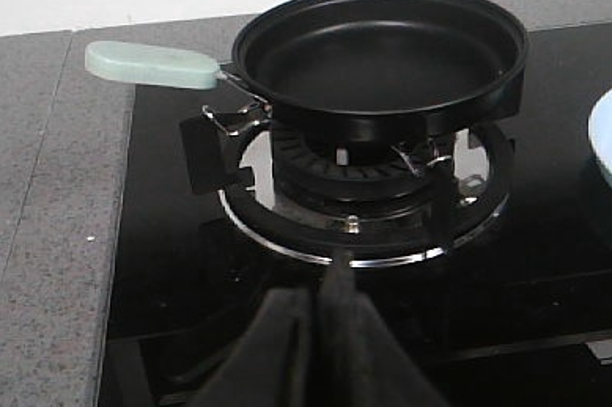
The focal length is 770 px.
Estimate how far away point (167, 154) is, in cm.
51.3
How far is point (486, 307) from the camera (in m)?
0.383
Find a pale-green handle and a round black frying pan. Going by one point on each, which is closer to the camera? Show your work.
Pale-green handle: pixel (112, 60), depth ≈ 36.4 cm
Round black frying pan: pixel (392, 65), depth ≈ 47.2 cm
Depths: 36.4 < 47.2
Closer: pale-green handle
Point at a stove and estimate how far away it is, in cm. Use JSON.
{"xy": [587, 338], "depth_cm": 36.5}
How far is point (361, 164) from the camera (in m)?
0.428
